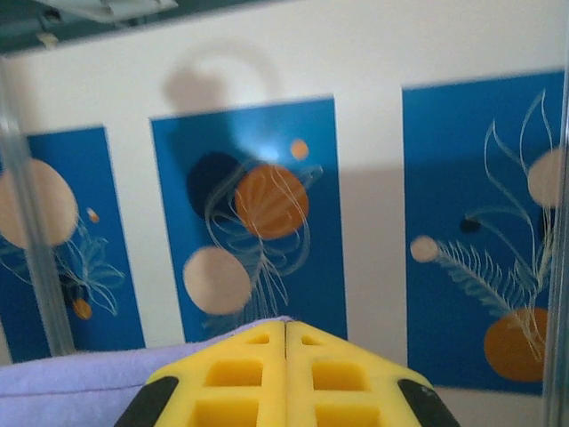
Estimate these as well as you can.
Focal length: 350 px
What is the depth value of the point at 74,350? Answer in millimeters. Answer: 1005 mm
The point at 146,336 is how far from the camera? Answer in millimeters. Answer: 924 mm
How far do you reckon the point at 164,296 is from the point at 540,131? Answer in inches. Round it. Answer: 34 in
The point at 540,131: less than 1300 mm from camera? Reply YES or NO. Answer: YES
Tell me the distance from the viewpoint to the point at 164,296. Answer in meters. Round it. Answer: 0.88 m
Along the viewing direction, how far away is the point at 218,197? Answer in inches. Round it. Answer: 31 in
